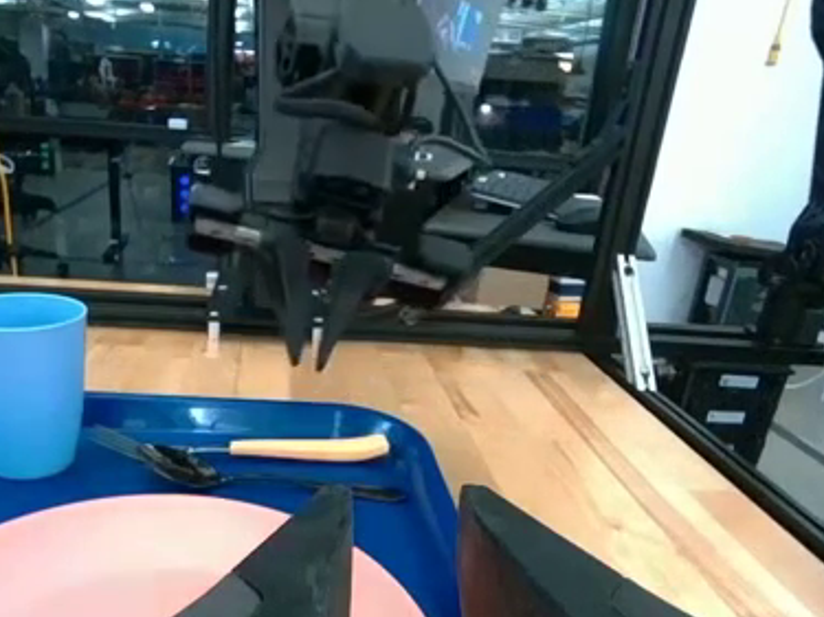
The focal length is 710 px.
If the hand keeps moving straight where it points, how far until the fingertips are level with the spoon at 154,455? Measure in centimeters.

around 32.9 centimeters

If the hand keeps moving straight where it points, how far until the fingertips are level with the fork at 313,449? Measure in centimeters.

around 36.0 centimeters

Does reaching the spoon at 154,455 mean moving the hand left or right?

left

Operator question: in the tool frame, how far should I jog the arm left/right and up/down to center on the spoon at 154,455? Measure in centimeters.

left by 13.1 centimeters / down by 14.5 centimeters

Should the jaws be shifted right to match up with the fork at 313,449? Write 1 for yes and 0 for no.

0

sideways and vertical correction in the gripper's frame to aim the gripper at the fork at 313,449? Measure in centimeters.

left by 2.7 centimeters / down by 15.4 centimeters

